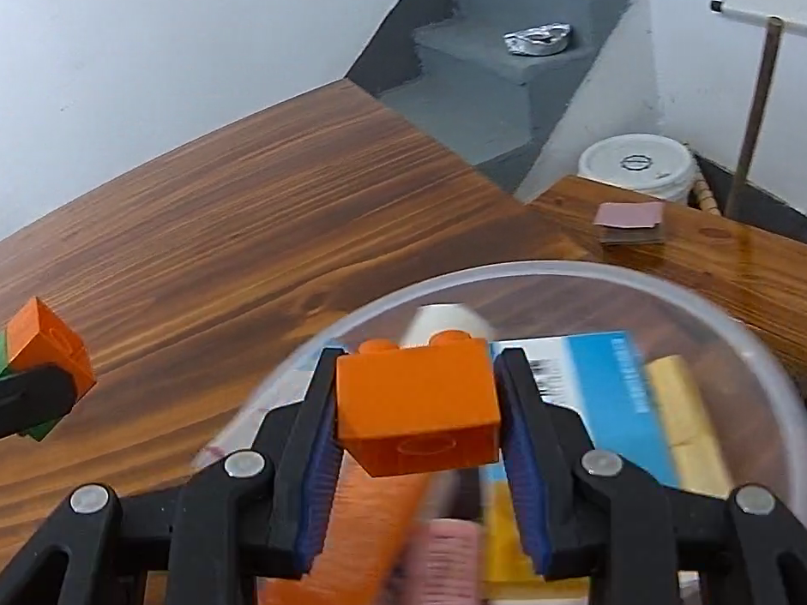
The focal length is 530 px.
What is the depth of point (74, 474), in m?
0.244
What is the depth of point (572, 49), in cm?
130.5
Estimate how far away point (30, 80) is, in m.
1.578
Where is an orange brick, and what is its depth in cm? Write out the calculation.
Pixel: (409, 408)
Edge pixels: (337, 414), (496, 396)
Span in pixels = √((496 - 337)² + (414 - 396)²) = 160 px
True span ≈ 3.0 cm
Depth = focal length × true span / span in pixels = 530 × 3.0 / 160 = 9.9 cm
